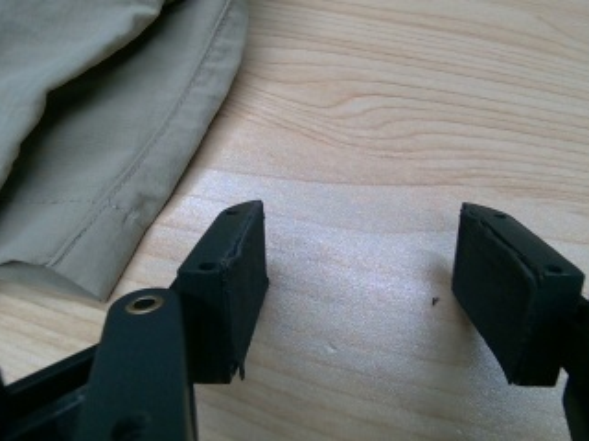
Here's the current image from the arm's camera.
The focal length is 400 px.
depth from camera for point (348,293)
The range from the camera to point (348,293) is 10.5 centimeters.
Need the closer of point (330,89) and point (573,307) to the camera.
Weighing point (330,89) against point (573,307) for camera distance, the nearer is point (573,307).
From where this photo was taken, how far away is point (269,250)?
The depth at point (269,250) is 11.3 centimeters.
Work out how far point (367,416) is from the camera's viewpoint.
Point (367,416) is at a depth of 9.1 centimeters.
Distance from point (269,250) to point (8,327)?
A straight line from point (8,327) to point (269,250) would be 6.8 centimeters long.
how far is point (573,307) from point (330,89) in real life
Point (330,89) and point (573,307) sit about 10.8 centimeters from each other.
